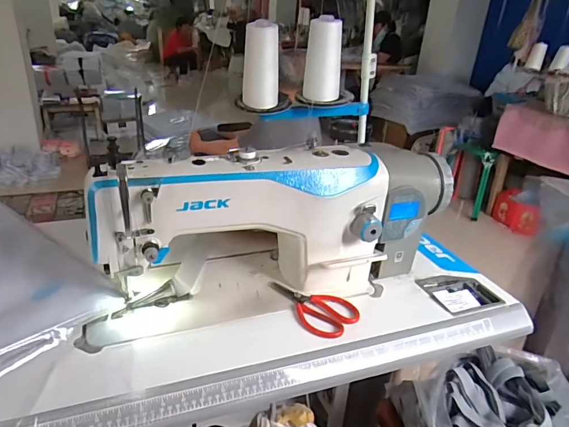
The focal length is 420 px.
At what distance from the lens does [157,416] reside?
0.509 m

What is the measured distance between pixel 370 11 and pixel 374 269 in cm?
52.7

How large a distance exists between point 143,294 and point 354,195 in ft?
1.231

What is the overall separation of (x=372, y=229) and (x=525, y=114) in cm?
231.9

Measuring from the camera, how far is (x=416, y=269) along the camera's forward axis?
0.803m

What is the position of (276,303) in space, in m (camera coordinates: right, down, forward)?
(-0.013, 0.148, 0.694)

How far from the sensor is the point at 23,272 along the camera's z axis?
2.265 feet

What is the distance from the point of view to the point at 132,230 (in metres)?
0.562

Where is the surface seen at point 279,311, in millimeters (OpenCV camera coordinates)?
(-8, 157, 677)

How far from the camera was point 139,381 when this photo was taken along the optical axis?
0.535 metres

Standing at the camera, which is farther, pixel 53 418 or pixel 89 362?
pixel 89 362

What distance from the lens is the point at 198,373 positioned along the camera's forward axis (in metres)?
0.568

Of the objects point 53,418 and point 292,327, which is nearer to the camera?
point 53,418

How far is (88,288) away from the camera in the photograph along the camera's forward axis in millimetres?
663

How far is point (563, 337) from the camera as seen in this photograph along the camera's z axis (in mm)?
923

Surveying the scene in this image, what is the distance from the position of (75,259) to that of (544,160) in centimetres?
248.1

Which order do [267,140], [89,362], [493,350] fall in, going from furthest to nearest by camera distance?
1. [267,140]
2. [493,350]
3. [89,362]

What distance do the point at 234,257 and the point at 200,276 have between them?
0.093m

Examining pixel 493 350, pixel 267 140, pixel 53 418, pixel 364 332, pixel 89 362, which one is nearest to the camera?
pixel 53 418

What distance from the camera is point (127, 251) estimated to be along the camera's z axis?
590 mm

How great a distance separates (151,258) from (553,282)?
842mm

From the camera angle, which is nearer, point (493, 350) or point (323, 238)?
point (323, 238)

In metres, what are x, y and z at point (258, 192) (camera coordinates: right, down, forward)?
(-0.038, -0.030, 0.607)
